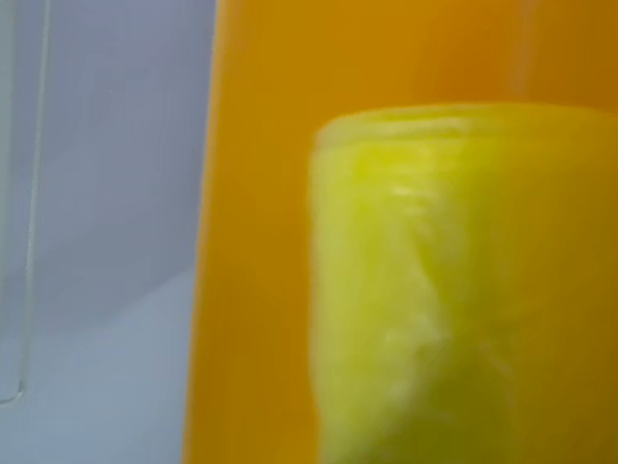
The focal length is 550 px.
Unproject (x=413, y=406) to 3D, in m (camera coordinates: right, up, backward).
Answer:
(0.014, -0.022, -0.074)

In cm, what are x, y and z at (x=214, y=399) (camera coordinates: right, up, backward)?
(-2.1, -3.8, -15.1)

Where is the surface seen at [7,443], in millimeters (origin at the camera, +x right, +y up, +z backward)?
(-220, -153, -531)

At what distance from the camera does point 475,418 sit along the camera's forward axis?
2.81 inches

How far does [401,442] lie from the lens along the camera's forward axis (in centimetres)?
7.5

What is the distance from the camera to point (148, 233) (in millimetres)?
516

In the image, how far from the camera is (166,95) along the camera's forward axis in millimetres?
494

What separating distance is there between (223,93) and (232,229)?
31mm

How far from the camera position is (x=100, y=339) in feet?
1.732

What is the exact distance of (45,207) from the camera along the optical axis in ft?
1.619

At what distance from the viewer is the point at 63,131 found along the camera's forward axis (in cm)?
48.5

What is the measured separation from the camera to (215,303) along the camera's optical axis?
0.493 ft

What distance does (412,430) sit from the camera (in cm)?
7.5
